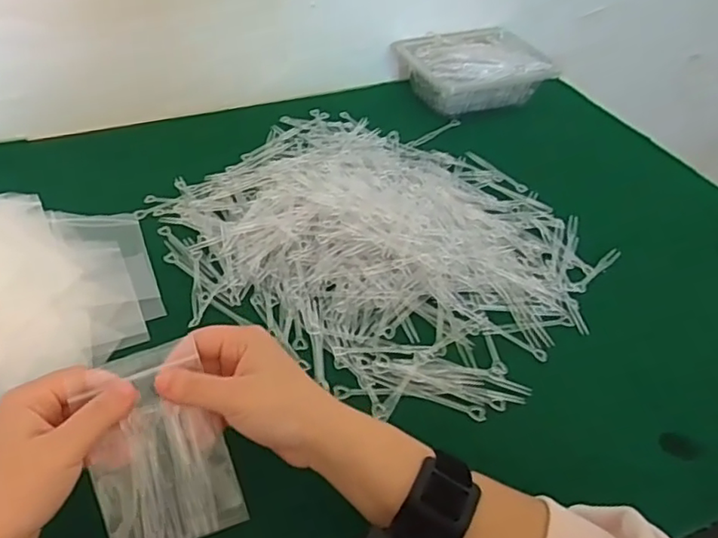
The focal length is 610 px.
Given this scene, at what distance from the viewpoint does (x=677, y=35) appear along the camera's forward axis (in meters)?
1.12

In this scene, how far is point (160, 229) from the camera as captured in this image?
0.57m

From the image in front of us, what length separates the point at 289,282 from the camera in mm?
533

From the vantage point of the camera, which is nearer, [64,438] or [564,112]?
[64,438]

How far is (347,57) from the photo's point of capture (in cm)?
78.4

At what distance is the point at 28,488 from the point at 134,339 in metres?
0.18

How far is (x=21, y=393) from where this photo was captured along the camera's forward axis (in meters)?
0.33

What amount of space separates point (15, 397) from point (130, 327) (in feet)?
0.52

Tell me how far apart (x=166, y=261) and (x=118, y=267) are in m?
0.04

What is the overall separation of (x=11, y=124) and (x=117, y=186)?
161 mm

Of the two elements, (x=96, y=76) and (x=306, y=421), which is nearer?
(x=306, y=421)

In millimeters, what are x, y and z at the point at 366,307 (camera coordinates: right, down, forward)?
(5, 33, 523)

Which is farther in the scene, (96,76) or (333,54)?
(333,54)

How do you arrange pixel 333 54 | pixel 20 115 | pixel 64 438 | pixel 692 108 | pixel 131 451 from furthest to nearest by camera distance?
pixel 692 108 > pixel 333 54 > pixel 20 115 > pixel 131 451 > pixel 64 438

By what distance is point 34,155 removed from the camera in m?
0.62

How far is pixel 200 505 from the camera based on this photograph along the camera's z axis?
1.220 ft

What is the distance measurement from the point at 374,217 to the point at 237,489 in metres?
0.28

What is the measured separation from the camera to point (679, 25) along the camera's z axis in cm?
111.1

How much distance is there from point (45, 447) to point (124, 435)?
0.05m

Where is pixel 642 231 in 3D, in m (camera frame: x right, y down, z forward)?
(0.334, -0.045, 0.771)

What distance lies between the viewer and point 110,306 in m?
0.49

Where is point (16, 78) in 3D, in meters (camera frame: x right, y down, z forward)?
(-0.370, -0.206, 0.611)

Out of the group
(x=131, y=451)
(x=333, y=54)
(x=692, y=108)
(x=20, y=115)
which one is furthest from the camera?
(x=692, y=108)
